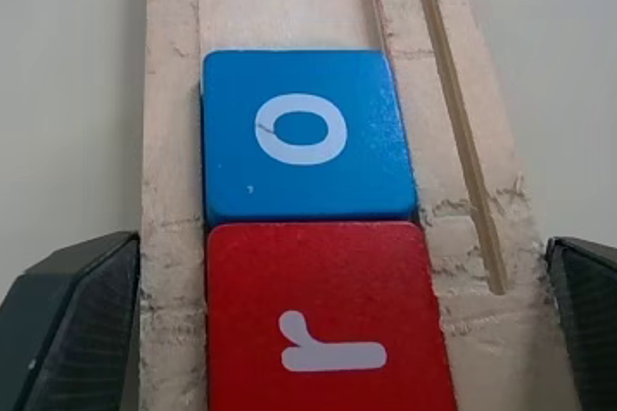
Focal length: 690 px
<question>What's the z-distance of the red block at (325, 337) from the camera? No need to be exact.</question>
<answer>Roughly 3 in.</answer>
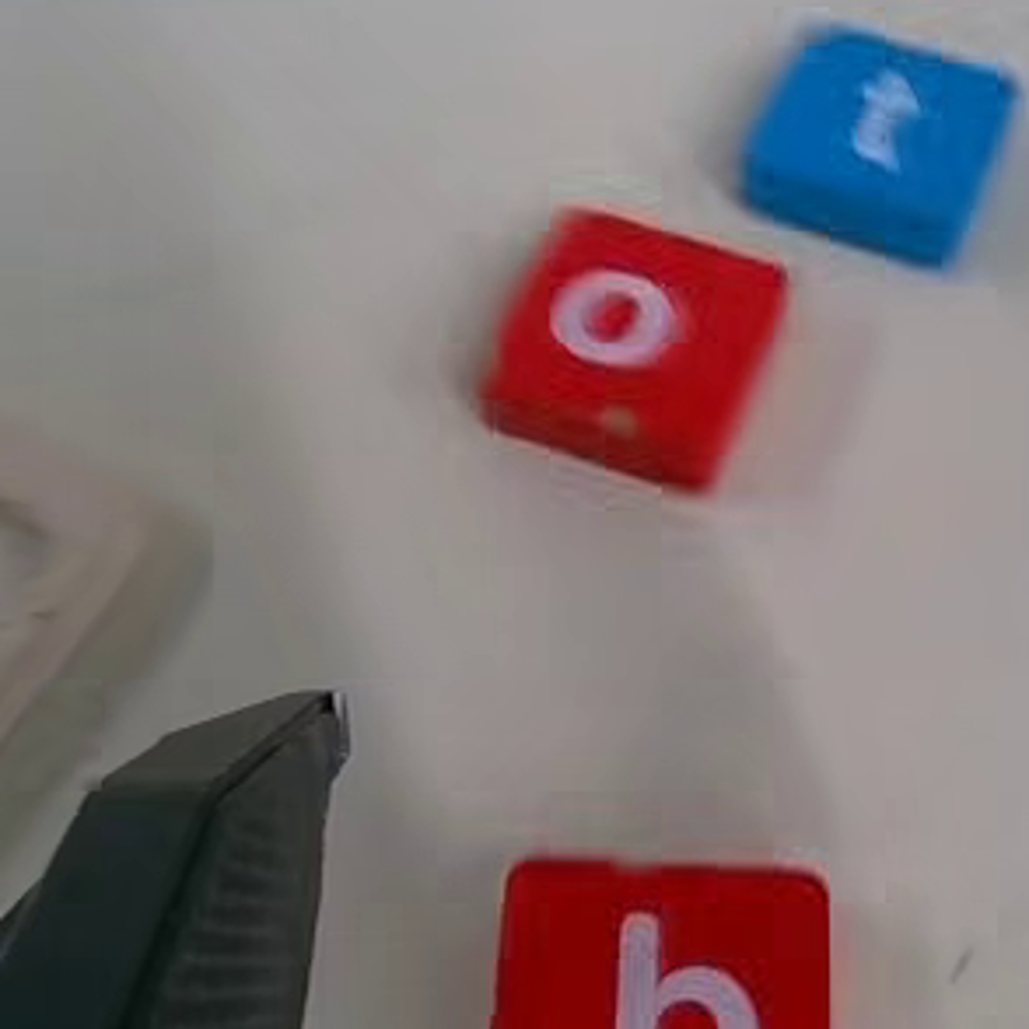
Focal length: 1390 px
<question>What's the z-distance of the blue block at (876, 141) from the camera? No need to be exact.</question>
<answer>Roughly 7 in.</answer>
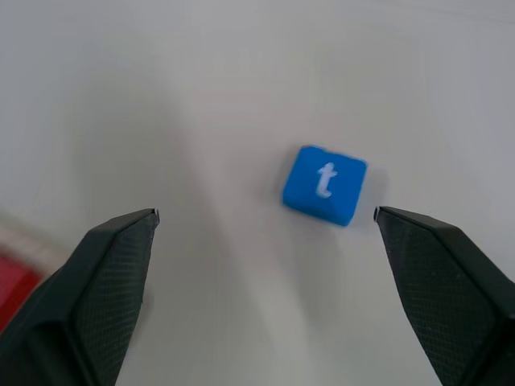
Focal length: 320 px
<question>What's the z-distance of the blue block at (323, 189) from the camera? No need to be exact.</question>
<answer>Roughly 5 in.</answer>
